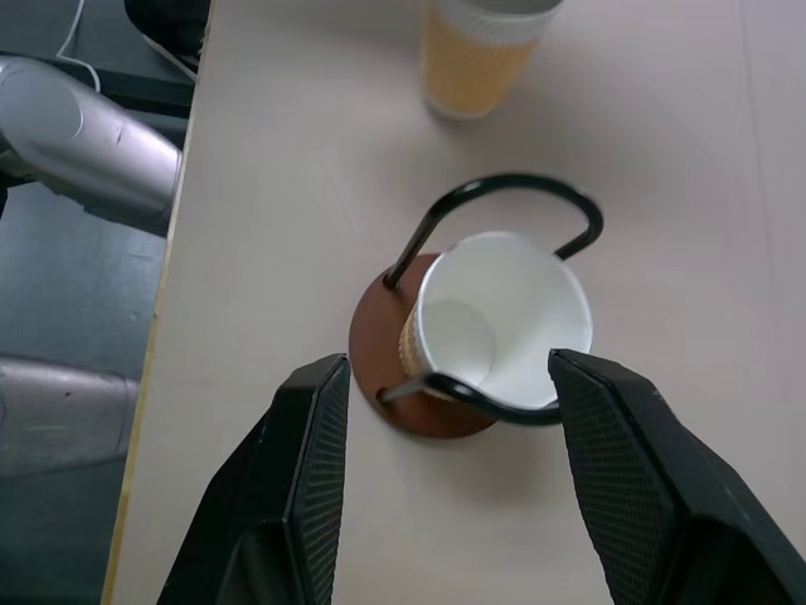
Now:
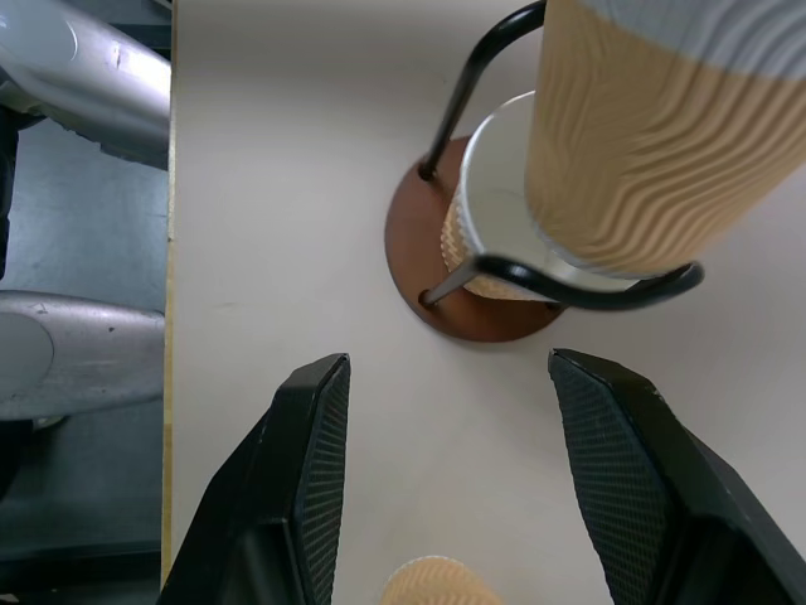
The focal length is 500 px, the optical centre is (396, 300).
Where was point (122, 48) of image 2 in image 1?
[125, 127]
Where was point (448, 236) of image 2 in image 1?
[405, 342]
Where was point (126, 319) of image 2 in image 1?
[85, 383]
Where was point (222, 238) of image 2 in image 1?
[199, 325]
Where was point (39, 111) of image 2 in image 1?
[32, 177]
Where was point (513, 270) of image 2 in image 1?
[457, 388]
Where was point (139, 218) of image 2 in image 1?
[104, 272]
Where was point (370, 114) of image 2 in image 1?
[348, 224]
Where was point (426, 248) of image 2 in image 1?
[387, 349]
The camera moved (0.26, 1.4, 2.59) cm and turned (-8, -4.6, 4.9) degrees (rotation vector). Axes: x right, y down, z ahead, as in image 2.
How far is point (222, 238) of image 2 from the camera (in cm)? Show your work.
Match in image 1: (199, 325)
Lens distortion: small
Without the rotation = (199, 325) rotated by (8, 4.6, -4.9) degrees = (244, 270)
Disparity in y = 270 - 238 = 32 px
Pixels from centre = 270 - 300 = -30 px
Depth = (focal length * move down - pixels from centre * move ahead) / disparity = (500 * 1.4 - (-30) * 2.59) / 32 = (700 - (-77.7)) / 32 = 777.7 / 32 = 24.3 cm
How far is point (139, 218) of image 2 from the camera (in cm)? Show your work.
Match in image 1: (104, 272)
Lens distortion: small
Without the rotation = (104, 272) rotated by (8, 4.6, -4.9) degrees = (148, 227)
Disparity in x = 148 - 139 = 9 px, too small to triangulate
Estimated depth ≈ 95.9 cm
